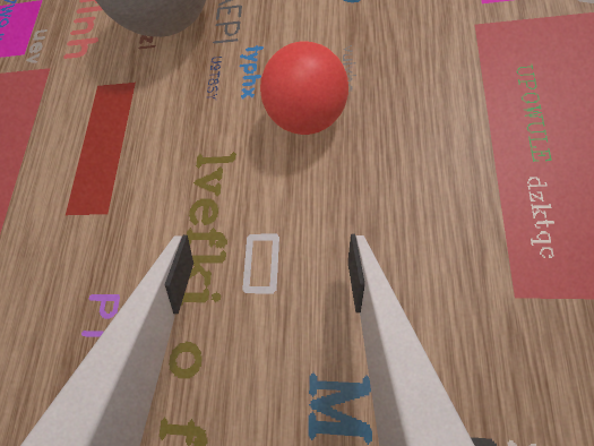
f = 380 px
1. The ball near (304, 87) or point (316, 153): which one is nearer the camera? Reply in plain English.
The ball near (304, 87) sits closer.
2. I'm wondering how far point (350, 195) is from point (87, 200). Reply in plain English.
The distance is about 13.5cm.
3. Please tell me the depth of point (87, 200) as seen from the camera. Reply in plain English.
About 19.7cm from the camera.
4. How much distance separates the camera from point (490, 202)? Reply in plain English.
Close to 16.1cm.
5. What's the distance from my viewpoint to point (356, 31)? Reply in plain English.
Close to 20.1cm.
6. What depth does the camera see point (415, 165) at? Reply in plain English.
17.2cm or so.
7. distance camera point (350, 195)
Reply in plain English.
About 17.3cm.
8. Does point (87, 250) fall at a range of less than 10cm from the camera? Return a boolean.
False
